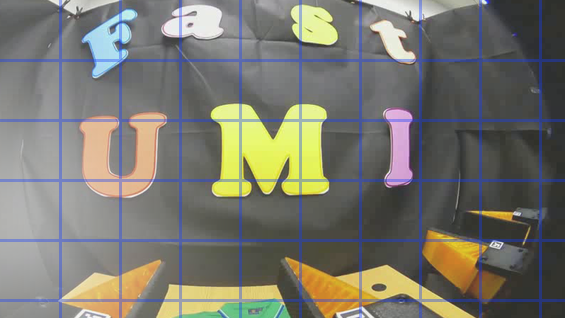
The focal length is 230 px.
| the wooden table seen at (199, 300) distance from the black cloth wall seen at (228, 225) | 27 cm |
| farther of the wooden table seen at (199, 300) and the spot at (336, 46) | The spot at (336, 46) |
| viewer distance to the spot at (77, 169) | 50 cm |
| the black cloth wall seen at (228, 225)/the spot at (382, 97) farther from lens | The spot at (382, 97) |
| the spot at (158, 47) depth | 60 cm |
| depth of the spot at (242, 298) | 52 cm |
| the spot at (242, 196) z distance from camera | 61 cm |
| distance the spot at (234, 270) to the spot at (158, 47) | 86 cm |
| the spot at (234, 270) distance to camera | 59 cm |
